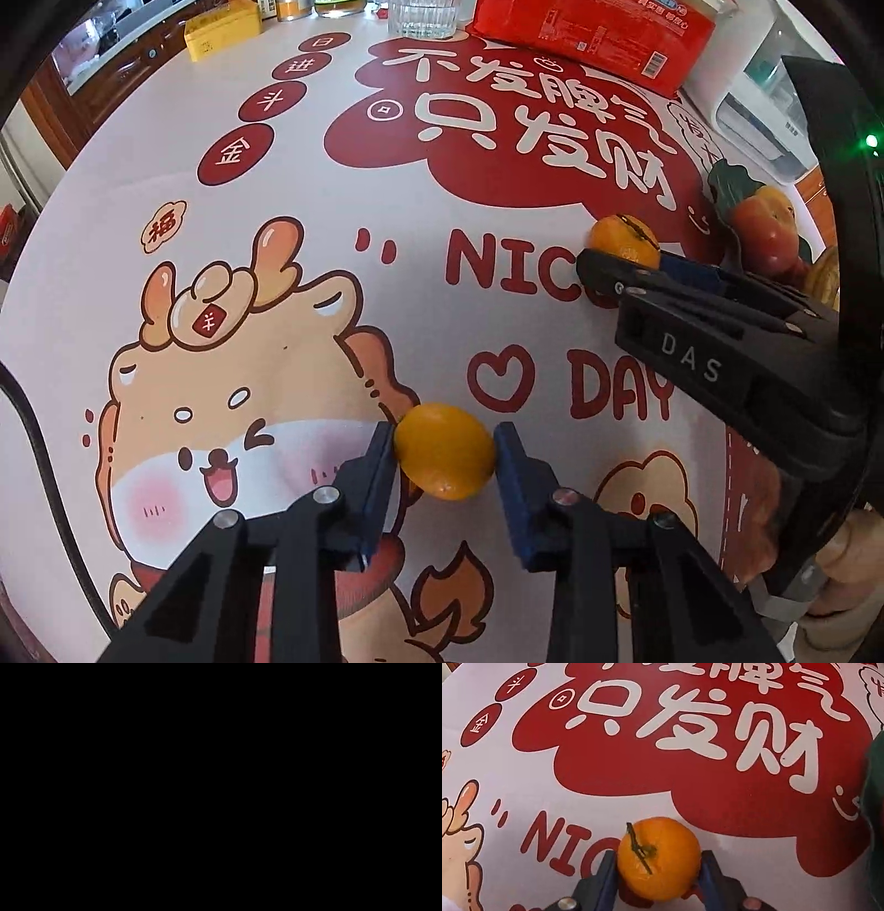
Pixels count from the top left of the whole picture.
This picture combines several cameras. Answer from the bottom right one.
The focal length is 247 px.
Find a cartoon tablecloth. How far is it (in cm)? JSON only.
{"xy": [698, 717], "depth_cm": 18.0}
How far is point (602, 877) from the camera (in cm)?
9.5
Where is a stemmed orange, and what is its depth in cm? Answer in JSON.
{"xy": [658, 858], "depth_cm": 9.8}
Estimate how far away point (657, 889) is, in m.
0.10
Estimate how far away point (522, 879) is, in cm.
13.0
